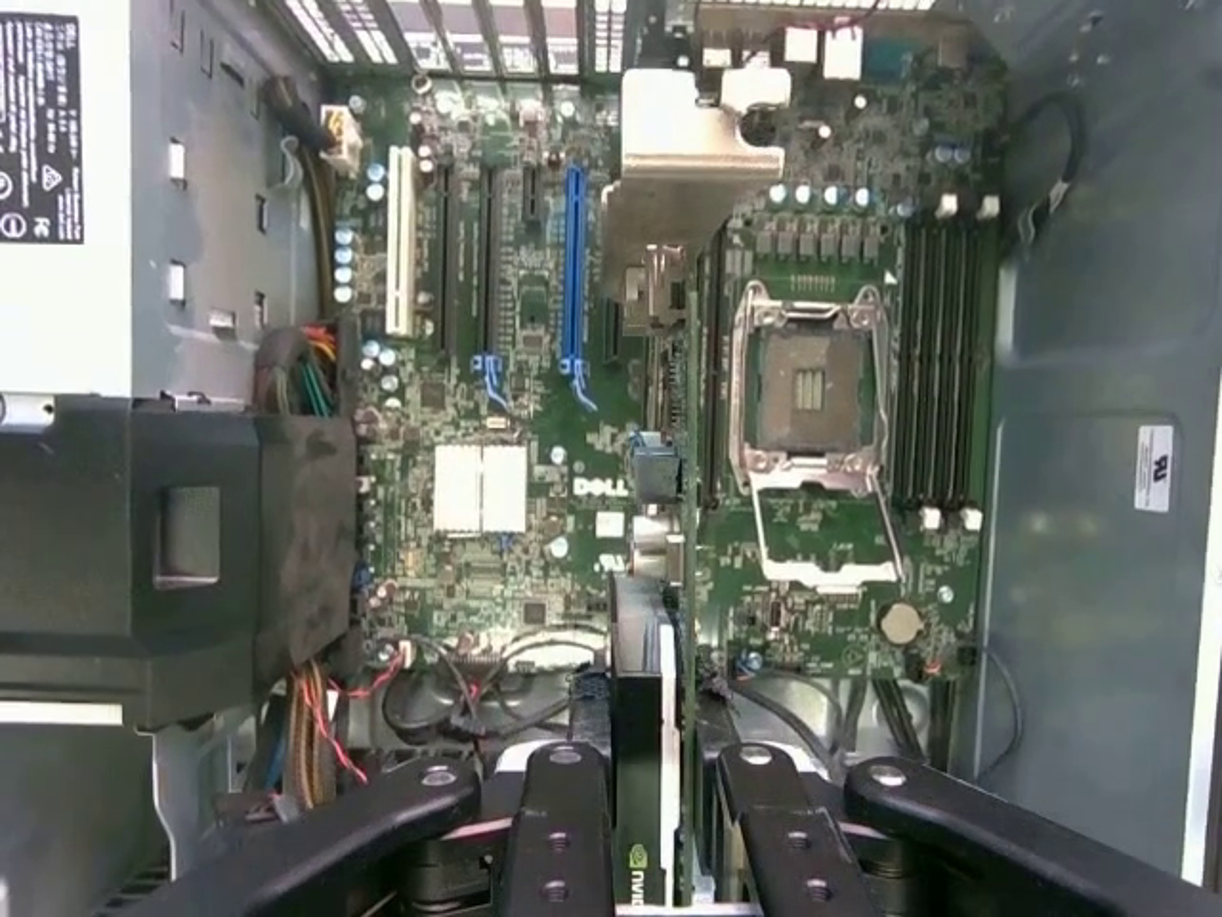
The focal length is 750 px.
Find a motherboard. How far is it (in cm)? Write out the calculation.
Location: (524, 419)
Opposite edges: (363, 339), (987, 362)
Size in the image = √((987 - 363)² + (362 - 339)²) = 624 px
Physical size ≈ 30.3 cm
Distance = focal length × physical size / size in the image = 750 × 30.3 / 624 = 36.4 cm
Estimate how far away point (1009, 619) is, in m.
0.348
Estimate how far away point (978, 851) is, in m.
0.086
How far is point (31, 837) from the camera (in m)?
0.297
